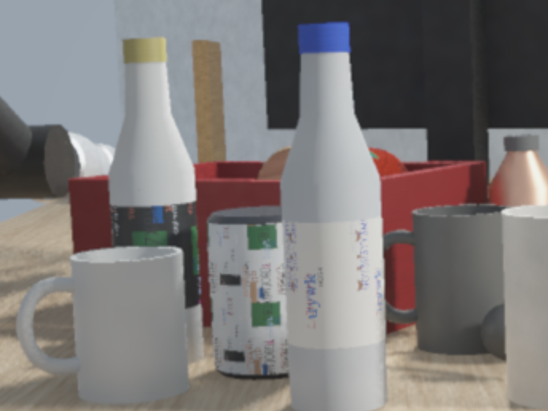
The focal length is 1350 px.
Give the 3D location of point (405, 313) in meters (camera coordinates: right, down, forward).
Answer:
(0.095, 0.078, 0.976)

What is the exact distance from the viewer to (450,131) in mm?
1270

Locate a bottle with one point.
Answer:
(332, 241)

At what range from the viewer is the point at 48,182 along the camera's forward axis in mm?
1175

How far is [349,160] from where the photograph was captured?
0.795 m

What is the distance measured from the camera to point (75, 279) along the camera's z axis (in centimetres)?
87.2

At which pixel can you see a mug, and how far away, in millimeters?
(453, 276), 944 millimeters

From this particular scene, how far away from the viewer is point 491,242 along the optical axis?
0.942 metres

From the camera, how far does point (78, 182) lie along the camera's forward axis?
1.176 metres

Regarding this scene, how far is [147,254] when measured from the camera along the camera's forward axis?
0.920 m

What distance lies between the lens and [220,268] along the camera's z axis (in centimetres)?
90.8

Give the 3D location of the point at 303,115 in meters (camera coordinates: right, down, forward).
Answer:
(0.018, -0.054, 0.809)

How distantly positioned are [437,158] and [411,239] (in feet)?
1.071
